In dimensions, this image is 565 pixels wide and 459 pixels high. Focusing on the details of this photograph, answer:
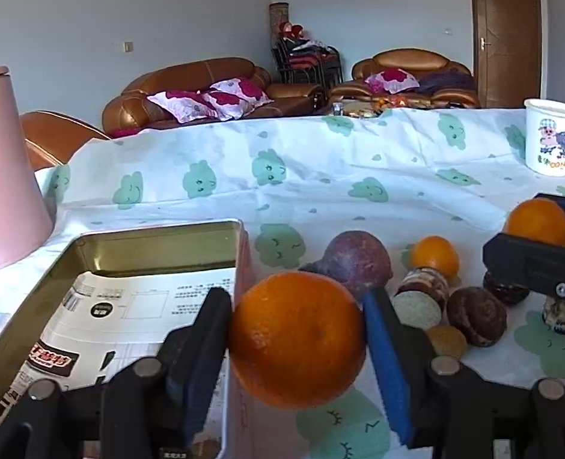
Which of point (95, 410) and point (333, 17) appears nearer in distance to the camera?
point (95, 410)

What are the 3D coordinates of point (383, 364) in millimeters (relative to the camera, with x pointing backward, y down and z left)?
(-88, 35, -26)

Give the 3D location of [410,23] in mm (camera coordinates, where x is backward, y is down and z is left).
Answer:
(-3656, -2424, -1509)

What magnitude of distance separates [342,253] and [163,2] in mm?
3418

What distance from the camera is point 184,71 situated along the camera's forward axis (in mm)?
2883

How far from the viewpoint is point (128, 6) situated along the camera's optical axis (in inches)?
95.14

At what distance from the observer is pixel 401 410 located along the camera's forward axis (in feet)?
0.233

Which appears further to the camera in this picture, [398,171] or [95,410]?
[398,171]

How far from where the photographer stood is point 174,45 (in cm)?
297.4

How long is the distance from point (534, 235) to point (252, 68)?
153.66 inches

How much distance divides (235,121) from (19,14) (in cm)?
236.7

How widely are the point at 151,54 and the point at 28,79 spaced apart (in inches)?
46.73

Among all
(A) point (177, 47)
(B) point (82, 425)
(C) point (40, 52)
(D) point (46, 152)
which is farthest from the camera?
(A) point (177, 47)

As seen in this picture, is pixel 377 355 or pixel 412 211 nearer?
pixel 377 355

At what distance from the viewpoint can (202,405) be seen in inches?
3.14

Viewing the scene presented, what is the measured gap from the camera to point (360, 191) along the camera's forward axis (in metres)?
0.420

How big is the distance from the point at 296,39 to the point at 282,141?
4.082 m

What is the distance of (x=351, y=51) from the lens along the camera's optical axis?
161.92 inches

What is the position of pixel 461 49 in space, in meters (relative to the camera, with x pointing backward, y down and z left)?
(-3.557, -2.084, -2.098)

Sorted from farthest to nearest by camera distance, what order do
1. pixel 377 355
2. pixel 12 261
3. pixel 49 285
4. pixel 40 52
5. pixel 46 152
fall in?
pixel 40 52 → pixel 46 152 → pixel 12 261 → pixel 49 285 → pixel 377 355

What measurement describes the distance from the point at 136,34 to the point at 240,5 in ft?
5.407

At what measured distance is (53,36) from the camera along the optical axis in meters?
1.934

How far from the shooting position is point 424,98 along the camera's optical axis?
3035mm
